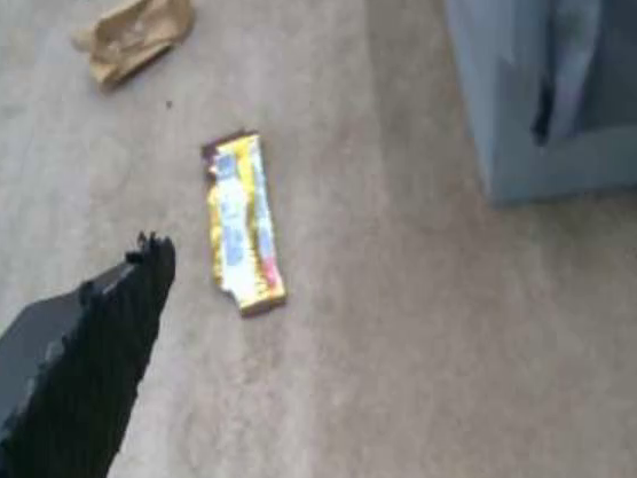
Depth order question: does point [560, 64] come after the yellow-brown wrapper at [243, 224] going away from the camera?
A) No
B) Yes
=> A) No
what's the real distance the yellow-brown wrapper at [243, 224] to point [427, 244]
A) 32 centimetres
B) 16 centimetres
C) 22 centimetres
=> C) 22 centimetres
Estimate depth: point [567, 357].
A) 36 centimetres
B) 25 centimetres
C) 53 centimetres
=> C) 53 centimetres
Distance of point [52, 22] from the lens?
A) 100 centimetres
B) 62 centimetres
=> A) 100 centimetres
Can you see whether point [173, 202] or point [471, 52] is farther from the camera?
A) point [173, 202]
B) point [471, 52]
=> A) point [173, 202]
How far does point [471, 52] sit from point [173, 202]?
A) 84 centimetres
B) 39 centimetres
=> B) 39 centimetres
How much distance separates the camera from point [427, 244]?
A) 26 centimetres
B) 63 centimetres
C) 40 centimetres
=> B) 63 centimetres
